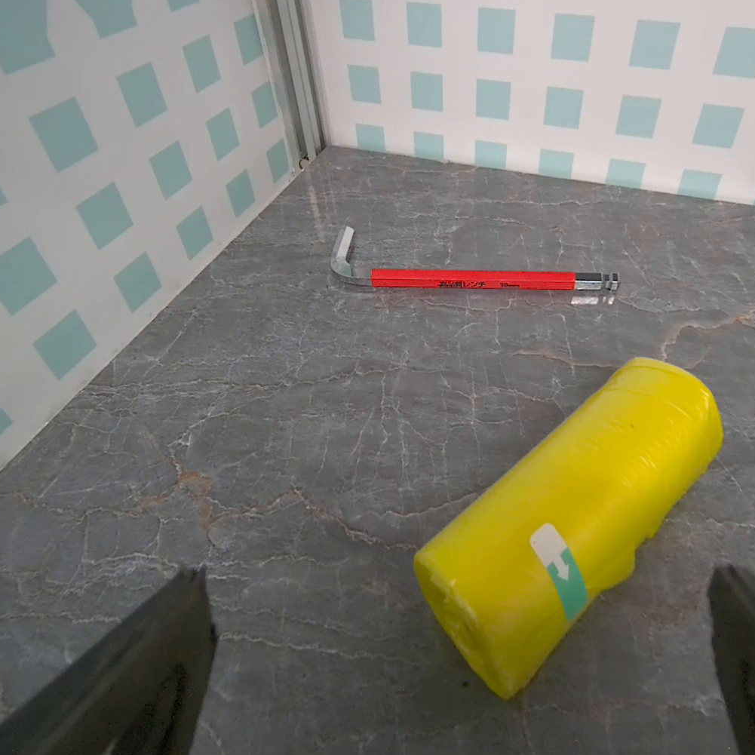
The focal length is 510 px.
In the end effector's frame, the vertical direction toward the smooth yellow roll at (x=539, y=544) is down.
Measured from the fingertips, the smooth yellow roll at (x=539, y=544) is 7.4cm away.
